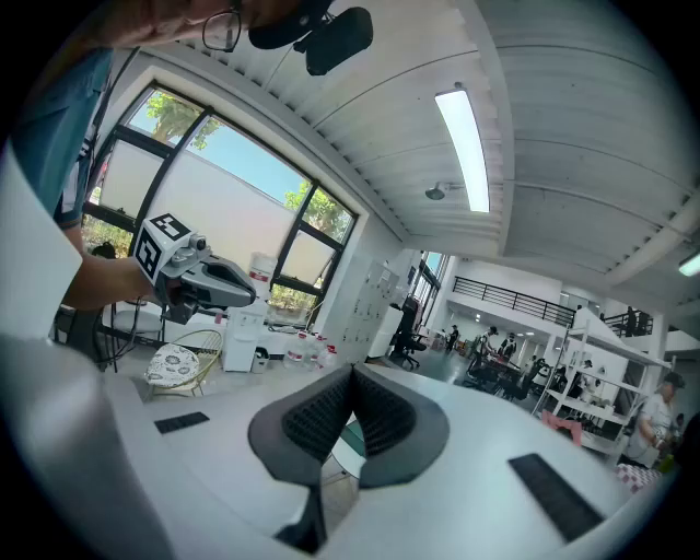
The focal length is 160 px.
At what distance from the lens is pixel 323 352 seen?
8.260 ft

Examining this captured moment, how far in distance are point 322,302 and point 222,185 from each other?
2.648m

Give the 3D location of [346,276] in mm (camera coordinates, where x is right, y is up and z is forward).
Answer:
(-111, 98, 3085)

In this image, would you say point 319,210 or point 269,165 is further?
point 319,210

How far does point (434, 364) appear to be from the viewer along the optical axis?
4.372 meters

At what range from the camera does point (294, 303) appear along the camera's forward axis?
301.2 cm

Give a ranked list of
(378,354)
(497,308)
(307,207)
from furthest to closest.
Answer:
(497,308) → (378,354) → (307,207)

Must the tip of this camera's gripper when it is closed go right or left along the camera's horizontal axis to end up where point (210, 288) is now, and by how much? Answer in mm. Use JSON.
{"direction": "left", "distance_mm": 226}

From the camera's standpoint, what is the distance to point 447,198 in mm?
2246

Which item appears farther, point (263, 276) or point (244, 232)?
point (244, 232)

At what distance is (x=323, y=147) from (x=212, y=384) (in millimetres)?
3435

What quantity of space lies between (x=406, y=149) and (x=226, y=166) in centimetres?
245.4

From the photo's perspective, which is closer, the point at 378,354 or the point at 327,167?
the point at 327,167

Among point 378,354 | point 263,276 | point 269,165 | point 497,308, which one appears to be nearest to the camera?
point 263,276

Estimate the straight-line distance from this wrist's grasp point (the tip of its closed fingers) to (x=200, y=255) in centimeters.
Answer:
33.4

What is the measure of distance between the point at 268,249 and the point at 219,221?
850 millimetres

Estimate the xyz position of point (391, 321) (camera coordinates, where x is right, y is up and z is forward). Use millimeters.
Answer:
(879, -896, 3618)

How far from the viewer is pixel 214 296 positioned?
23.1 centimetres

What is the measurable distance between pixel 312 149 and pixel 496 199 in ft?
8.831

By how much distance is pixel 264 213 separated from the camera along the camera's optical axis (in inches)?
89.05

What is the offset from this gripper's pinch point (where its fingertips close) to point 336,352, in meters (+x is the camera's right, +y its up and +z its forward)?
(-0.247, -1.098, 2.426)

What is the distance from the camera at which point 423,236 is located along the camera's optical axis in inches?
150.53

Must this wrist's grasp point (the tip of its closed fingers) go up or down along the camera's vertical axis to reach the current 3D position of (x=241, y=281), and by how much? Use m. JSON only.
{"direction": "up", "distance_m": 0.053}

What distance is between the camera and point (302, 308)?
10.354ft

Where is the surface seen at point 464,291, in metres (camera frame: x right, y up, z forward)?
(5.697, -0.511, 7.445)

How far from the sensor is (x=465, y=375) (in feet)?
13.491

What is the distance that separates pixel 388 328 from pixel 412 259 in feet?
7.532
